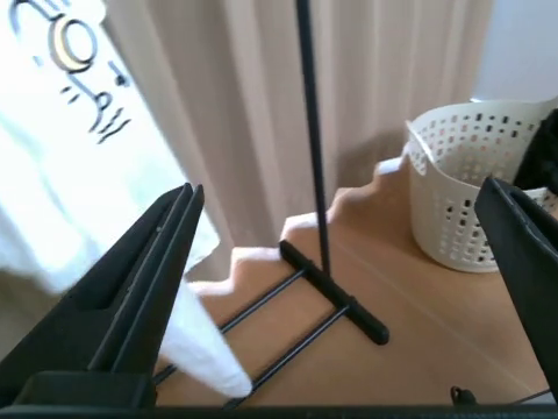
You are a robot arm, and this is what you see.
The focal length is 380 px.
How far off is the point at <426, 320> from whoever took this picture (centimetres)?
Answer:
91.5 cm.
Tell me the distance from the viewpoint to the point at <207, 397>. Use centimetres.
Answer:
86.5 cm.
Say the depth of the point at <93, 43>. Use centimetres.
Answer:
45.3 cm.
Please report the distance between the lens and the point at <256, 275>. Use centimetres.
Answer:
110.2 cm.
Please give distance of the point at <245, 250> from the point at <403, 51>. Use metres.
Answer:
0.745 m.
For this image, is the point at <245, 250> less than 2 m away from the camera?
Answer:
Yes.
